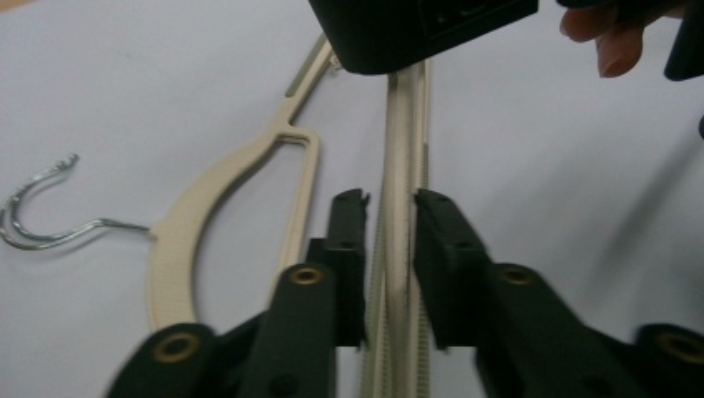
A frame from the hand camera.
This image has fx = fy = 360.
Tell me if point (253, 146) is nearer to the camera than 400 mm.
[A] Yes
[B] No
[A] Yes
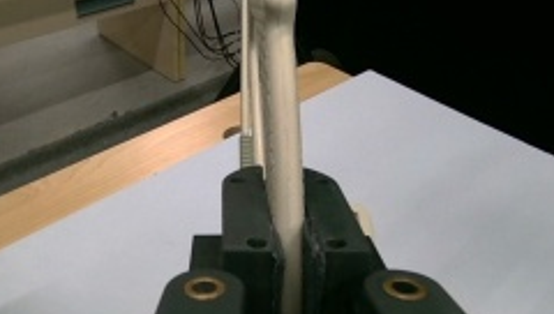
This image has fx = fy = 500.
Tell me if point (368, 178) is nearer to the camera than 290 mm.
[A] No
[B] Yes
[A] No
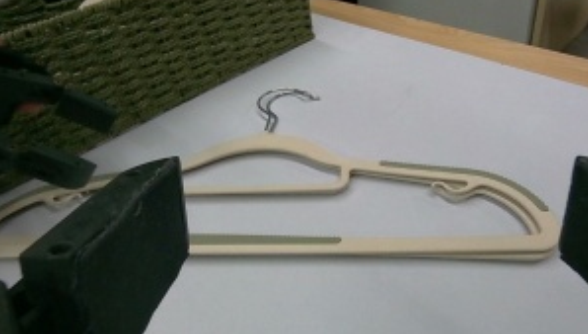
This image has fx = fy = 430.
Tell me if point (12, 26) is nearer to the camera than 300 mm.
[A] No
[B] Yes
[A] No
